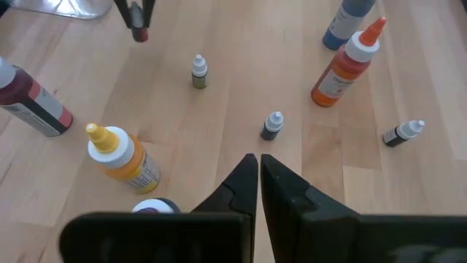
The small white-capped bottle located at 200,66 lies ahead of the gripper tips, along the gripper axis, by 0.179 metres.
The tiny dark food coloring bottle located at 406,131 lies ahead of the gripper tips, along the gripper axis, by 0.145 metres.
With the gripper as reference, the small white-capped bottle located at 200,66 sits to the left.
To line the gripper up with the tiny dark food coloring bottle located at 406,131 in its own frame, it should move 0.178 metres right and 0.037 metres down.
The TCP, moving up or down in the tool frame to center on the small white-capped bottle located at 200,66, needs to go 0.029 metres up.
